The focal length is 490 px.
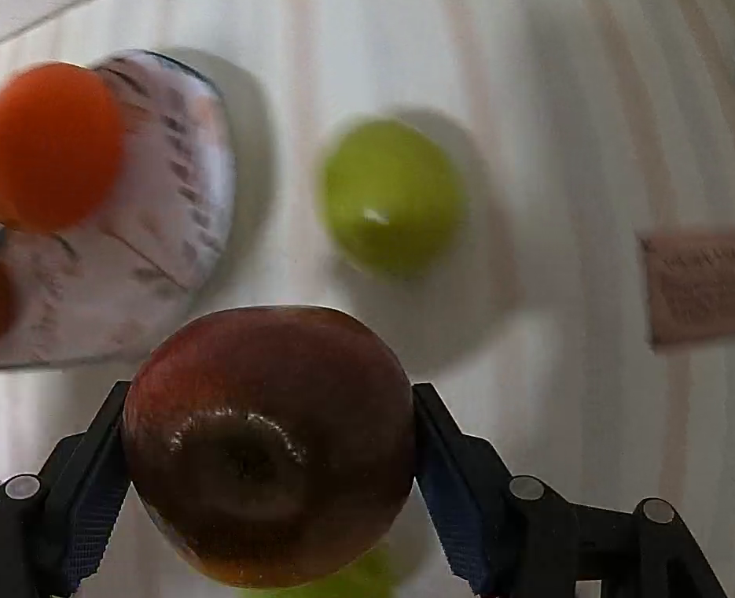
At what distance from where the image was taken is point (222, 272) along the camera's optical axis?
0.692 feet

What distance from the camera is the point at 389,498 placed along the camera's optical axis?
0.298ft

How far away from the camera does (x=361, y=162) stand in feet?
0.537

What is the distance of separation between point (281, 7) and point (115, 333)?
0.187 m

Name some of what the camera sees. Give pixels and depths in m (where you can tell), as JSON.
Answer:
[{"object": "green apple", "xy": [391, 208], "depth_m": 0.160}, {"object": "red apple", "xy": [269, 444], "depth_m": 0.079}, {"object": "glass tray", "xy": [198, 172]}]

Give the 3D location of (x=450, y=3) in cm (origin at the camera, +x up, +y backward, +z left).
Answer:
(14.4, -21.0, -4.8)

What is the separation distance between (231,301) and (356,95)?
110mm

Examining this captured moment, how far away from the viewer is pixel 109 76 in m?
0.209

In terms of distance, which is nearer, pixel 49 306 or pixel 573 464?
pixel 573 464

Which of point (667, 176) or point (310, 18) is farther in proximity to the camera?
point (310, 18)

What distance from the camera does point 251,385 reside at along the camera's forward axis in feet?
0.268

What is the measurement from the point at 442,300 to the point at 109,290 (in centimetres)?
15.4

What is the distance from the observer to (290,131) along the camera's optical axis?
214 millimetres

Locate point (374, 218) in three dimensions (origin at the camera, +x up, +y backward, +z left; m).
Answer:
(0.027, -0.161, -0.003)

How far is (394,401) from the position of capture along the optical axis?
96 mm

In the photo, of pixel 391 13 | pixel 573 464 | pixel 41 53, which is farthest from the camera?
pixel 41 53

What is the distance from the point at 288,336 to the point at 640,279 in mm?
163

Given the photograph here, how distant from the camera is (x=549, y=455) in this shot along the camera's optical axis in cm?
18.3
